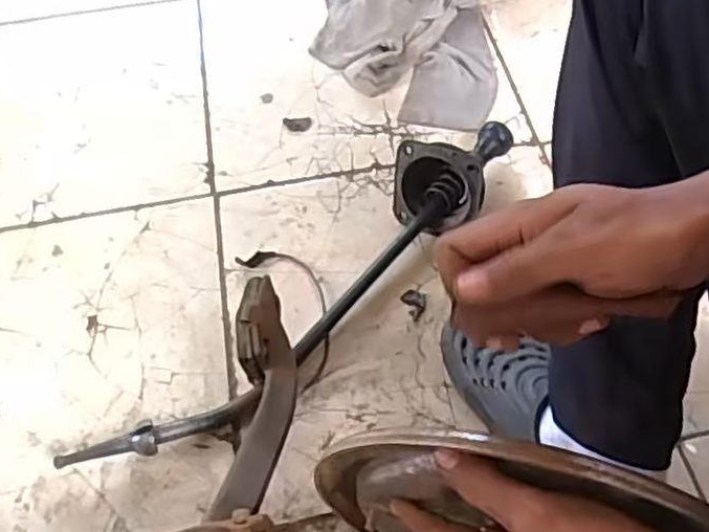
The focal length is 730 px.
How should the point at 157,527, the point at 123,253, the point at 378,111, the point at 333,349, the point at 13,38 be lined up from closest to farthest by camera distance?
1. the point at 157,527
2. the point at 333,349
3. the point at 123,253
4. the point at 378,111
5. the point at 13,38

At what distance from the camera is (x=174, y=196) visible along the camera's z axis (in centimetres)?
86.6

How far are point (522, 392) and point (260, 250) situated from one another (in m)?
0.346

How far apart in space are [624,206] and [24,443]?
1.966ft

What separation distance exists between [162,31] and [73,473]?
2.059ft

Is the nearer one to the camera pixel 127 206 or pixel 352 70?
pixel 127 206

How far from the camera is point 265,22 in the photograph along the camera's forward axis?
1.043m

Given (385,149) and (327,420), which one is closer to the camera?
(327,420)

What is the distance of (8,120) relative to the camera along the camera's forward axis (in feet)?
3.065

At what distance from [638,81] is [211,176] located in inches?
22.10

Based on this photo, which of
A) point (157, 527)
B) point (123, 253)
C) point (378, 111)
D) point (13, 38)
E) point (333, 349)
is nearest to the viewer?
point (157, 527)

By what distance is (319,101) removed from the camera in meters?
0.945

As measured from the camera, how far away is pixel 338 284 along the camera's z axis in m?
0.784

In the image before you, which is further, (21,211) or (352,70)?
(352,70)

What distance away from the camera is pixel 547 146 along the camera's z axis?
88.2cm

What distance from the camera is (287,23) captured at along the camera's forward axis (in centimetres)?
102.9

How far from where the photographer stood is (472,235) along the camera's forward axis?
0.368 metres

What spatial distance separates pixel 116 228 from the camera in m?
0.838

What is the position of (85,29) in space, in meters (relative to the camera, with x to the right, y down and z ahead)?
(-0.375, -0.330, 1.039)

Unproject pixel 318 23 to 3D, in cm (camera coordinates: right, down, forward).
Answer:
(-4.9, -33.7, 101.4)

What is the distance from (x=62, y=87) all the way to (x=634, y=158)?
2.533 ft

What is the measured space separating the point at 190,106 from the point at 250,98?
7.8 cm

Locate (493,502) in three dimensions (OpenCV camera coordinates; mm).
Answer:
(69, 117, 356)
